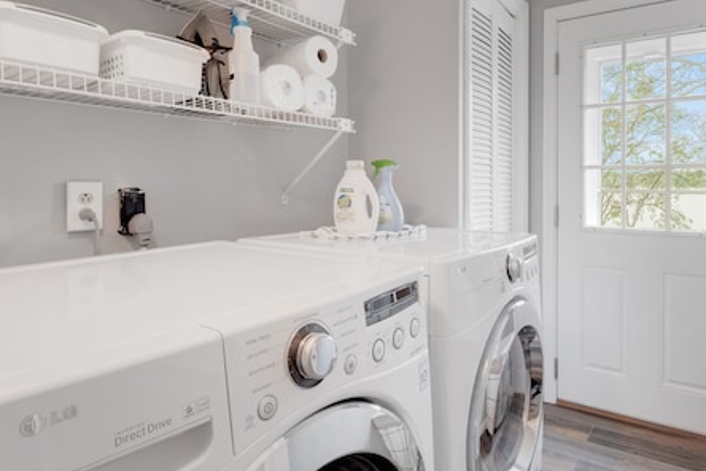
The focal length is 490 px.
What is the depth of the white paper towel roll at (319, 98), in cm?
156.9
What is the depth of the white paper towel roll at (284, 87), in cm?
143.8
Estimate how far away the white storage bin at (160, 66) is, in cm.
111.5
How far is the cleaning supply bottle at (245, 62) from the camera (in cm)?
133.8
